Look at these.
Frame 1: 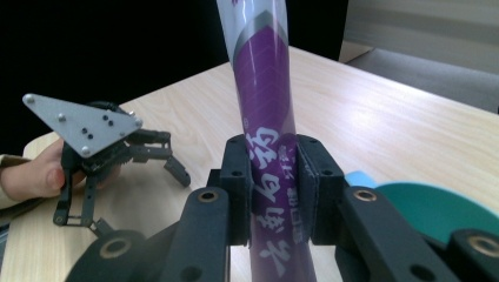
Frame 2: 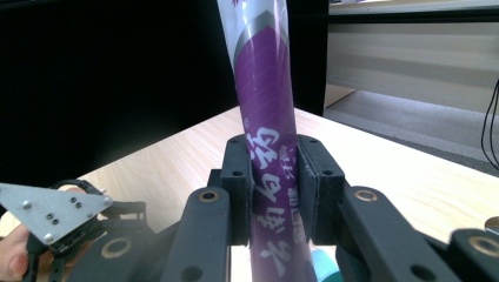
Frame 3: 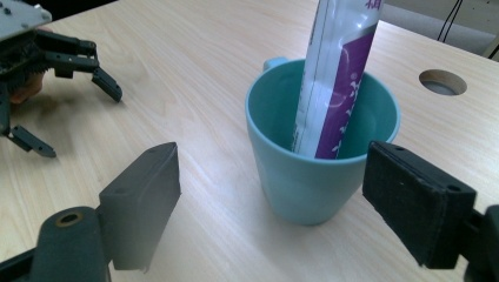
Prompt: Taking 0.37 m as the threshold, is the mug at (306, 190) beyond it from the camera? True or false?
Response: false

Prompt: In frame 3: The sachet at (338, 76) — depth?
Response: 0.151 m

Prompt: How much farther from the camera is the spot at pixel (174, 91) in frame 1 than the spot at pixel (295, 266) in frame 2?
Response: 0.467 m

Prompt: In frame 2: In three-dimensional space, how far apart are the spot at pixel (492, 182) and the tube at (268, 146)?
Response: 0.391 m

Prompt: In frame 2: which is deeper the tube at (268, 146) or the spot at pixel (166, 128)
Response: the spot at pixel (166, 128)

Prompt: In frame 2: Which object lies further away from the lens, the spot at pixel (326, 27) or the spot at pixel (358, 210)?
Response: the spot at pixel (326, 27)

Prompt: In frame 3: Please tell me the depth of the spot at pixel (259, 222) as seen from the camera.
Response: 0.207 m

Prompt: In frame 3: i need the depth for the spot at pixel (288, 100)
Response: 0.194 m

